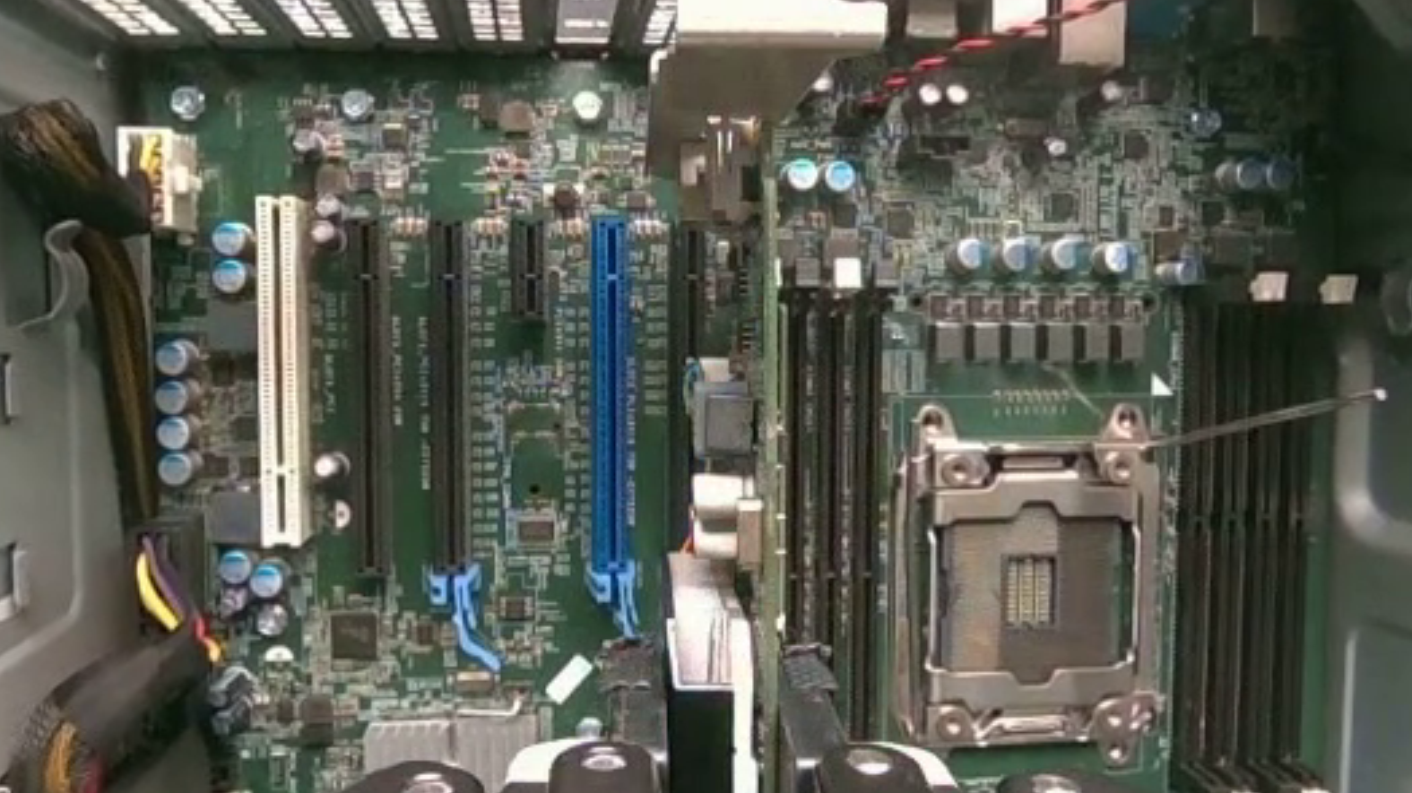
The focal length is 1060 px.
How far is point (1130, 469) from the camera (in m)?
0.288
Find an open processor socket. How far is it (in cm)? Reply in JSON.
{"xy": [1028, 587], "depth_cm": 29.0}
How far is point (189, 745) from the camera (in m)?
0.249
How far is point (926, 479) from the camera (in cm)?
28.6
